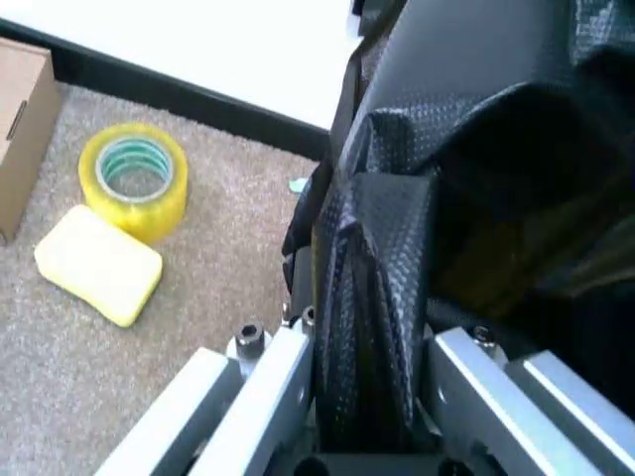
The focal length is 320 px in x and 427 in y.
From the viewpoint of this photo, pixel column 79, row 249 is 0.341 m away.
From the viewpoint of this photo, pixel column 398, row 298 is 0.081 m away.
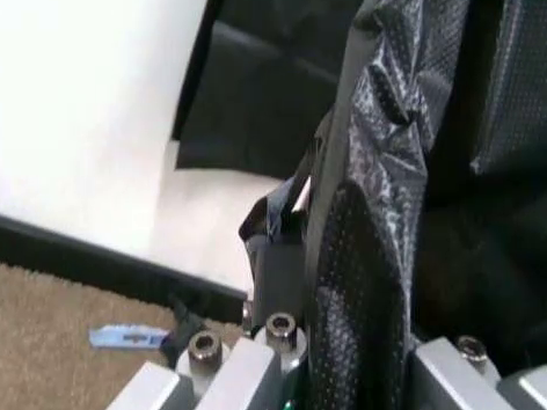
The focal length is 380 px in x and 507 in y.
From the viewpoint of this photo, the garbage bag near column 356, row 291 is 0.084 m away.
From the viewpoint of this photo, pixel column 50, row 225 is 0.436 m away.
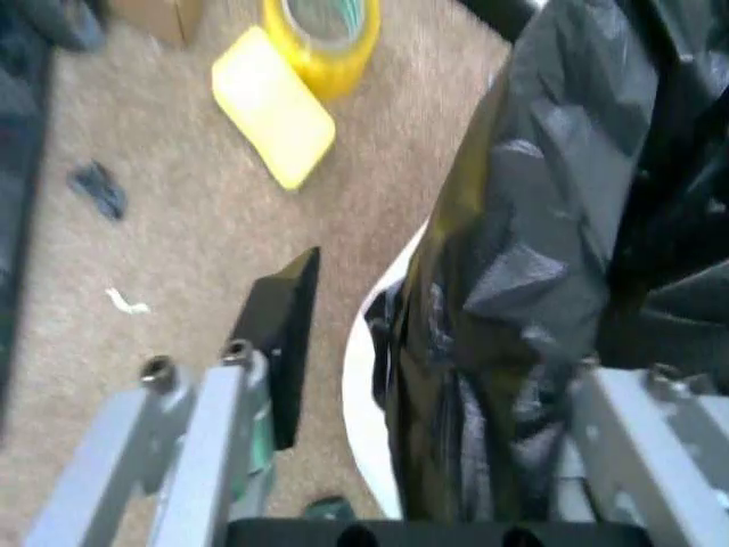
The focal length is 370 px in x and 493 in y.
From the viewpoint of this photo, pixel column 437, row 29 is 0.453 m away.
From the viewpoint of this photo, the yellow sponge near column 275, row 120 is 0.350 m away.
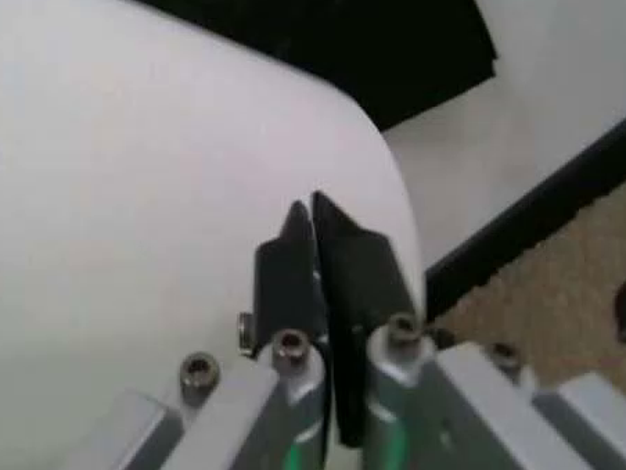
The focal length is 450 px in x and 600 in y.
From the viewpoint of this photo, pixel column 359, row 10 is 0.381 m away.
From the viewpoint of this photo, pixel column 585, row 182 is 0.517 m away.
